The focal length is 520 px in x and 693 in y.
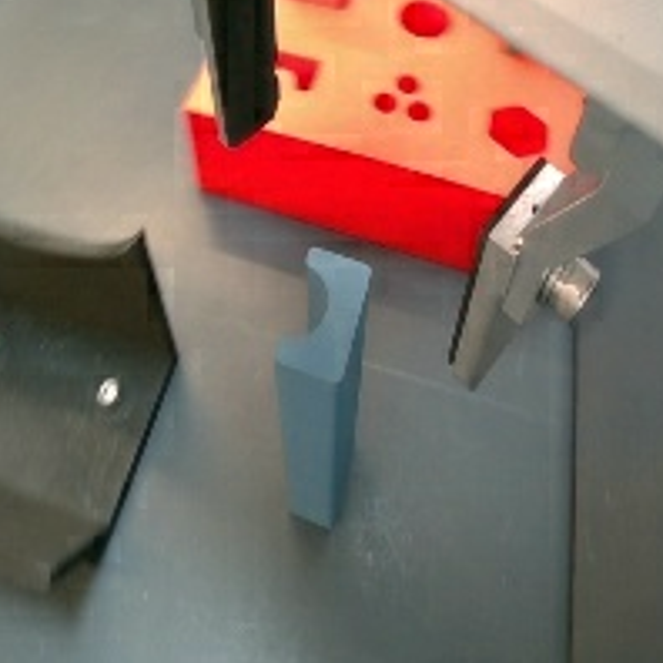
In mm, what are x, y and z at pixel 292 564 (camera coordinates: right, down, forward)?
(-18, 79, 238)

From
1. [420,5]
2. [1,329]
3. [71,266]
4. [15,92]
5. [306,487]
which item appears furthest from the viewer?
[15,92]

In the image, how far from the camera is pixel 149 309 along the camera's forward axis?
0.816ft

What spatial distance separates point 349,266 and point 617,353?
0.160 metres

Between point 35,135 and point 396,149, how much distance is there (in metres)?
0.256

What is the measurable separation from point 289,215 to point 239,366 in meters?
0.087

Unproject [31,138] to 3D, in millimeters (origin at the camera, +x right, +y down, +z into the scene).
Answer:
(-209, -101, 358)

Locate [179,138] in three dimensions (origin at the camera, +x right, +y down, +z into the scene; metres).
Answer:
(-0.106, -0.101, 0.361)

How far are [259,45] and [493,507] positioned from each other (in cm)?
19.3

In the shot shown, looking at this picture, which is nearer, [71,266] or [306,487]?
[306,487]

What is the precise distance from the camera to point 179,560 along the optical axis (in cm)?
23.7

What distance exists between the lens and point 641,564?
0.213 metres

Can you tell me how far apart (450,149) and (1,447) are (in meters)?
0.258

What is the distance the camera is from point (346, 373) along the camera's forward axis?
6.74 inches

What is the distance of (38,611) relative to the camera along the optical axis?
22.6 centimetres

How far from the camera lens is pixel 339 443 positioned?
20.2cm

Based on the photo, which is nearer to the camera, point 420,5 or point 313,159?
point 313,159

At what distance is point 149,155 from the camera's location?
0.353 meters

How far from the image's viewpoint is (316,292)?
0.620 ft

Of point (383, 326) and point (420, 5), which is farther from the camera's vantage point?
point (420, 5)

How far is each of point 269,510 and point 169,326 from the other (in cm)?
8.6

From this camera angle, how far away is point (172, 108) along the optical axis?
0.375m

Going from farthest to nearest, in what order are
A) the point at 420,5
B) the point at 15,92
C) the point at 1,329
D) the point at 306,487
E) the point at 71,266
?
the point at 15,92 → the point at 420,5 → the point at 1,329 → the point at 71,266 → the point at 306,487
